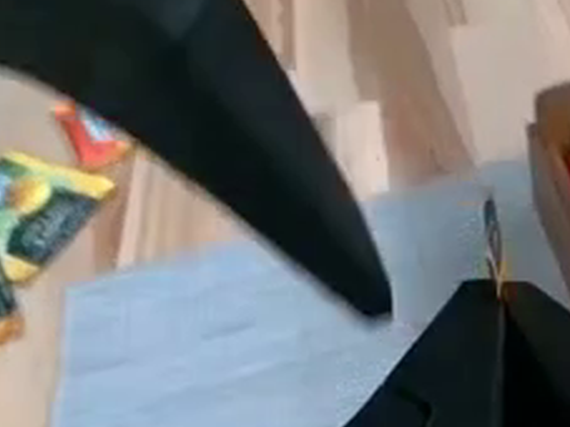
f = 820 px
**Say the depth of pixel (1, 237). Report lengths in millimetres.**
Around 431 millimetres

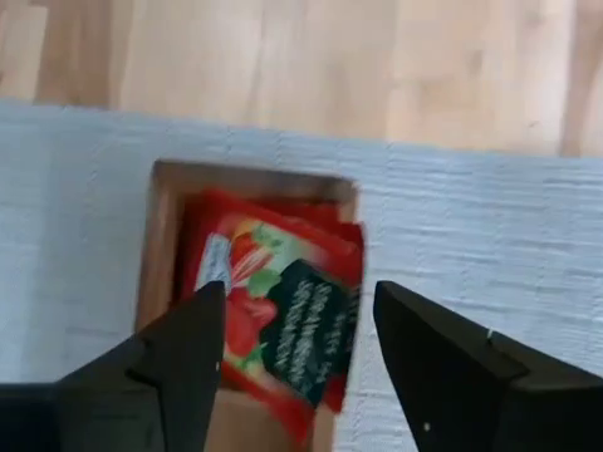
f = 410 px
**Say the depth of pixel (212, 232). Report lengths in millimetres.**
Around 150 millimetres

